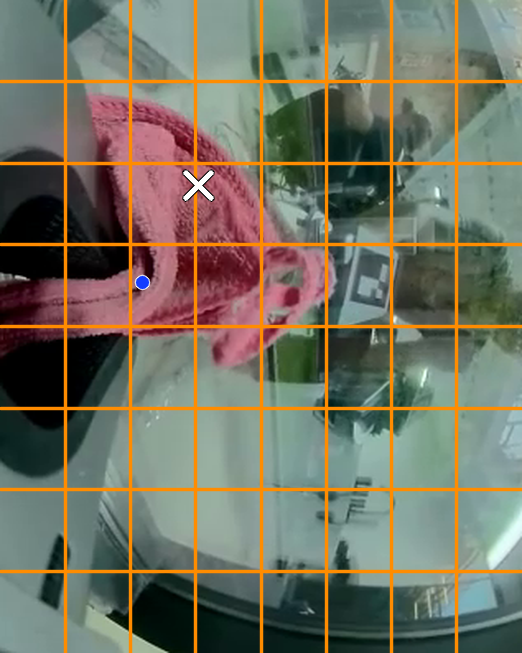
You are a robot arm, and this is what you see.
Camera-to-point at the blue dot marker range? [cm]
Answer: approx. 8.4 centimetres
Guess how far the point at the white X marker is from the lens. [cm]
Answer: approx. 8.3 centimetres
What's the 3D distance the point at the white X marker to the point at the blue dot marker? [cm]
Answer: approx. 4.2 centimetres
